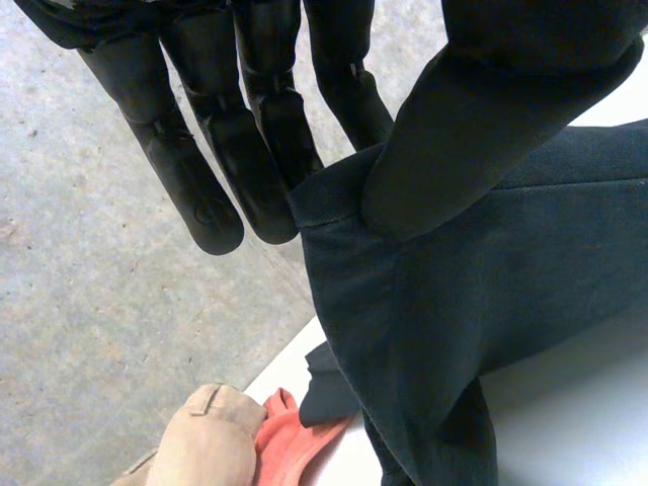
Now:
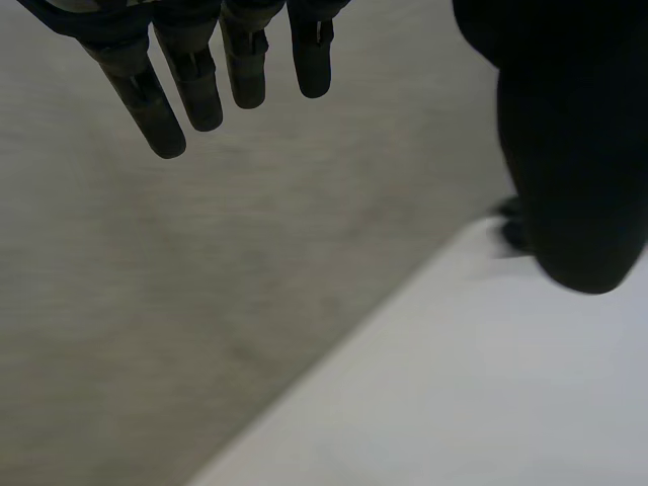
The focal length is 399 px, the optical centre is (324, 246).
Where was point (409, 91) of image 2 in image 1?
out of view
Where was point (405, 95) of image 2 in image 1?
out of view
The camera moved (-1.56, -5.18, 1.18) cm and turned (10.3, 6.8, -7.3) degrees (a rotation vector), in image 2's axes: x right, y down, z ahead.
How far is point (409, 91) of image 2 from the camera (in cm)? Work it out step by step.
Match in image 1: out of view, so can't triangulate
Estimated depth ≈ 90.2 cm
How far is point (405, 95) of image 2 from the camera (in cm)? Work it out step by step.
Match in image 1: out of view, so can't triangulate
Estimated depth ≈ 89.5 cm
